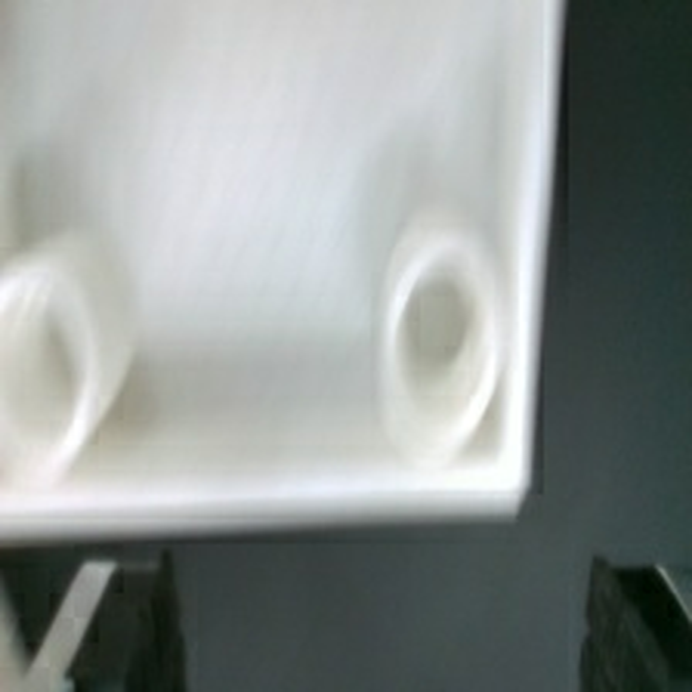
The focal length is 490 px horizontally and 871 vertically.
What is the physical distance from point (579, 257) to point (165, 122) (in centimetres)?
15.1

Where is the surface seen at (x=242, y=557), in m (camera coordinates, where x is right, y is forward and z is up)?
(-0.043, 0.195, -0.049)

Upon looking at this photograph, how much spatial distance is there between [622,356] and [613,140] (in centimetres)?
4.5

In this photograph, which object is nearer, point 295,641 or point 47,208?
point 47,208

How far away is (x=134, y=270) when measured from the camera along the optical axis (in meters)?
0.181

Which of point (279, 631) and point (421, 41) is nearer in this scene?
point (421, 41)

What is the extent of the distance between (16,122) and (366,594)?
162 millimetres

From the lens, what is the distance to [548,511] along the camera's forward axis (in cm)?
19.3

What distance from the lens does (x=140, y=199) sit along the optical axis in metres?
0.177

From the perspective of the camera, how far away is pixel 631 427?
18.8cm

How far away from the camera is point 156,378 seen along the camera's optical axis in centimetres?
18.6

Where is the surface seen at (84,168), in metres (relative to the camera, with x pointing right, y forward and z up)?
(-0.095, 0.175, 0.035)

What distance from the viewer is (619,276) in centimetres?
17.9

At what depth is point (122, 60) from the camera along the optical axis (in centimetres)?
16.9

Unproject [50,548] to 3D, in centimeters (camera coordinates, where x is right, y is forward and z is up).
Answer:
(-11.9, 19.4, -4.6)

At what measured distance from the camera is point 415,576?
0.197 metres

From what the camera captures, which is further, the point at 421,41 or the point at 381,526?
the point at 381,526

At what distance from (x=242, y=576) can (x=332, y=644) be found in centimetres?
4.0

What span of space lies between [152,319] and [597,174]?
164 millimetres

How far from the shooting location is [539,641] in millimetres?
202

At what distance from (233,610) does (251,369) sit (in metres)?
0.058
